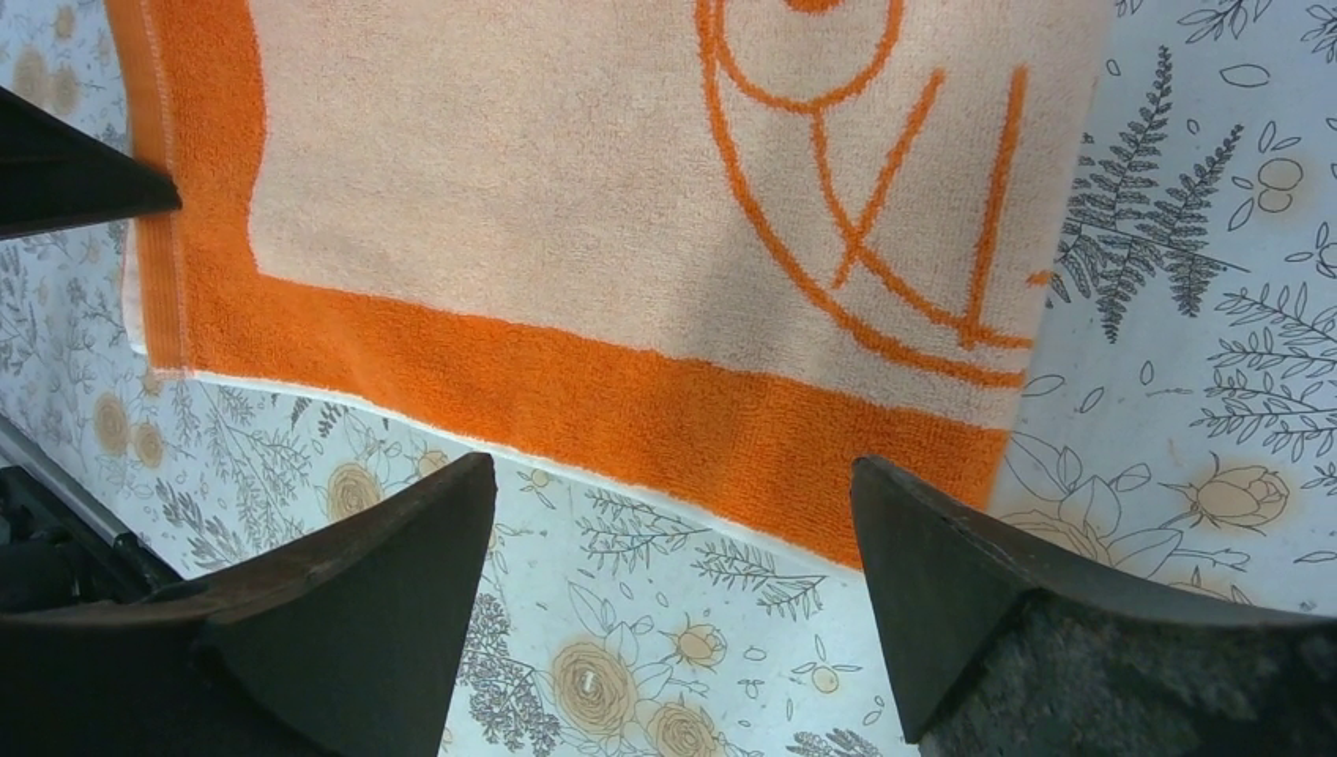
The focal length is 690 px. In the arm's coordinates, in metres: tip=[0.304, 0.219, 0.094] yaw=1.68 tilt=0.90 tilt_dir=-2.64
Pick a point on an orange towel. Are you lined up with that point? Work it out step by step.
Orange towel: pixel (642, 232)
Where the gripper would land, going straight down: (767, 429)
Error right in the picture ~ -0.044 m
Error up in the picture ~ 0.063 m
Picture right, in the arm's axes = (cos(yaw), sin(yaw)) = (cos(1.68), sin(1.68)) = (-0.109, 0.994)
Picture up, in the arm's axes = (-sin(yaw), cos(yaw)) = (-0.994, -0.109)
Move = error right * picture right + error up * picture up = -0.044 * (-0.109, 0.994) + 0.063 * (-0.994, -0.109) = (-0.058, -0.051) m
Target = tip + move = (0.304, 0.219) + (-0.058, -0.051) = (0.246, 0.168) m
Length of the move = sqrt((-0.058)**2 + (-0.051)**2) = 0.077 m
Lined up (within 0.02 m)? 0.077 >= 0.02, so no
